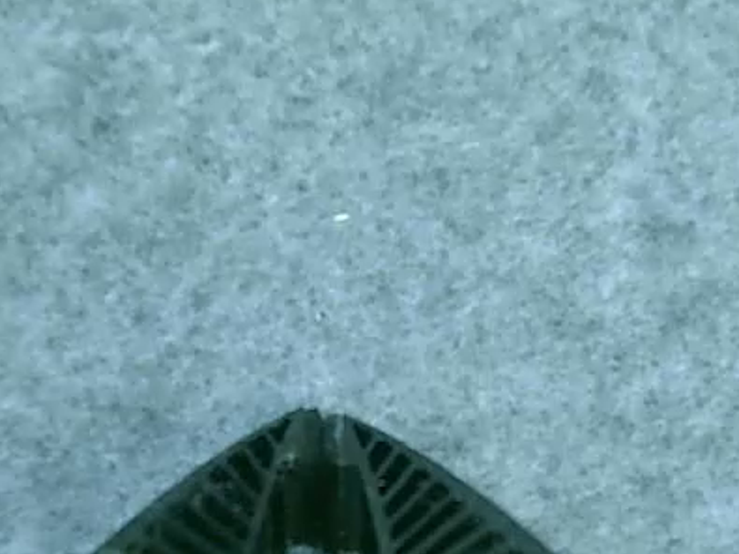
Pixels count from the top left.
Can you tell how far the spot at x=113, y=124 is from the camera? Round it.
About 12 cm.

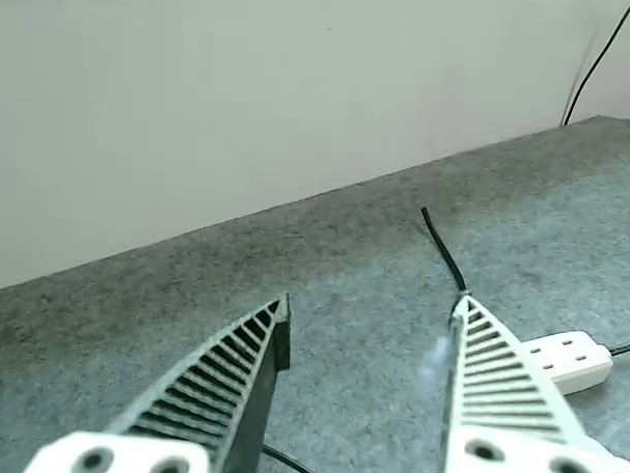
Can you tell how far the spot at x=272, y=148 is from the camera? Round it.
About 42 cm.

